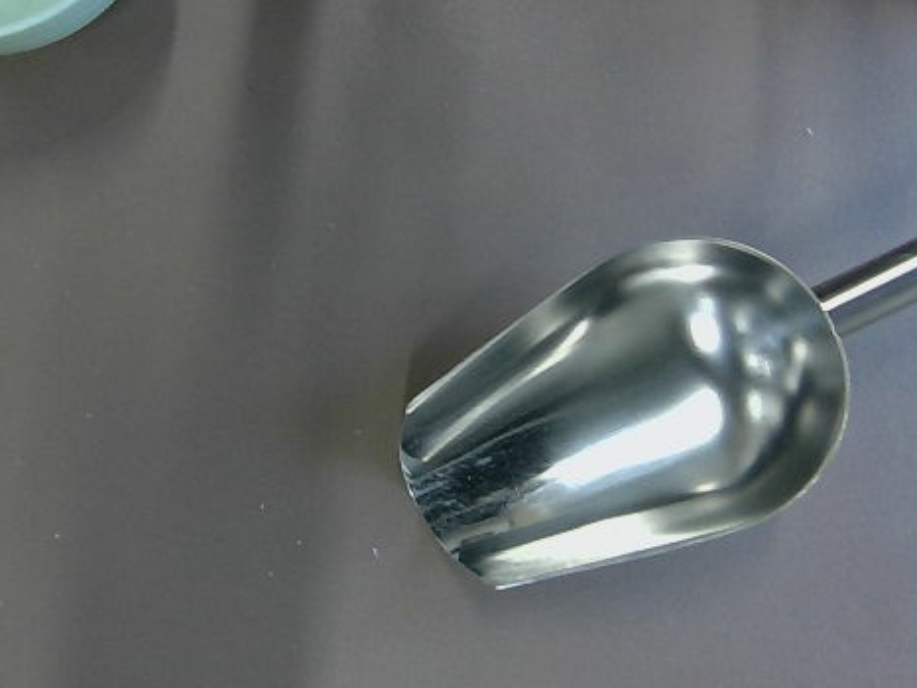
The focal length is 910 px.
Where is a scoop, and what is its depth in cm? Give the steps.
Pixel: (636, 419)
Edges: (674, 239), (750, 524)
Size in pixels = sqrt((750 - 674)^2 + (524 - 239)^2) = 295 px
True size ≈ 9.4 cm
Depth = focal length * true size / size in pixels = 910 * 9.4 / 295 = 29.0 cm
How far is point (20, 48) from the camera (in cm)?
31.6
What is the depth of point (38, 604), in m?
0.326
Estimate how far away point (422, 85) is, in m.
0.345
